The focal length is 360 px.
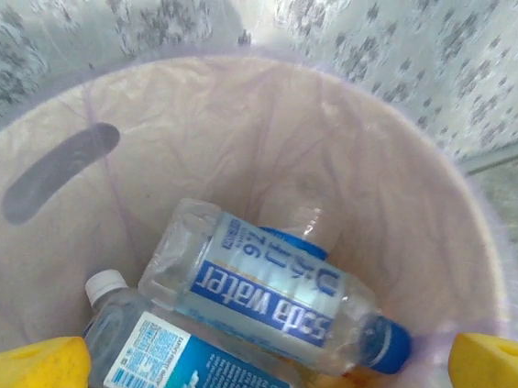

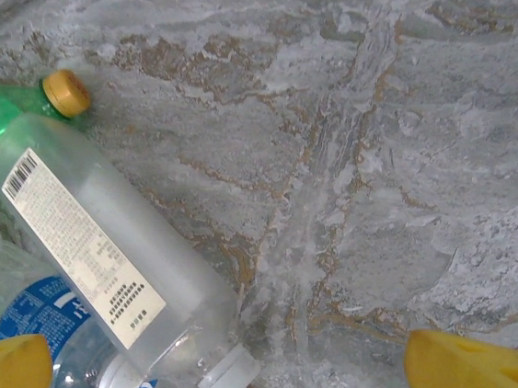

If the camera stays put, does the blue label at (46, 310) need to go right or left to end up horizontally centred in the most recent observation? right
